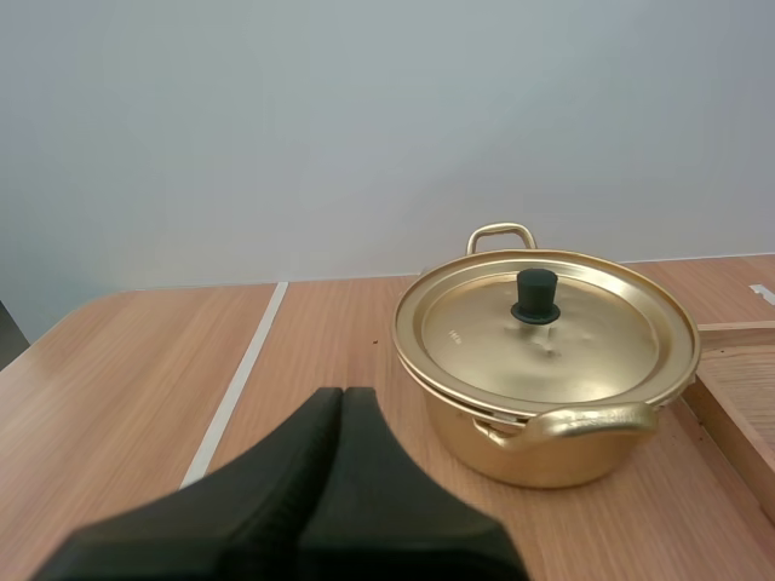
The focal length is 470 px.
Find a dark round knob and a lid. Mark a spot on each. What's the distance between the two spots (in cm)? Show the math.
Dark round knob: at (537, 283), depth ~ 26.0 cm
Lid: at (585, 332), depth ~ 25.7 cm
Offset across the image ~ 3.7 cm
Depth offset = 26.0 - 25.7 = 0.3 cm
Straight-line distance = sqrt(offset across the image**2 + depth offset**2) = sqrt(3.7**2 + 0.3**2) = 3.7 cm
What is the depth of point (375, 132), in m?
0.417
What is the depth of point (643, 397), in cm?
21.4
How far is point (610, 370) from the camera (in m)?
0.233
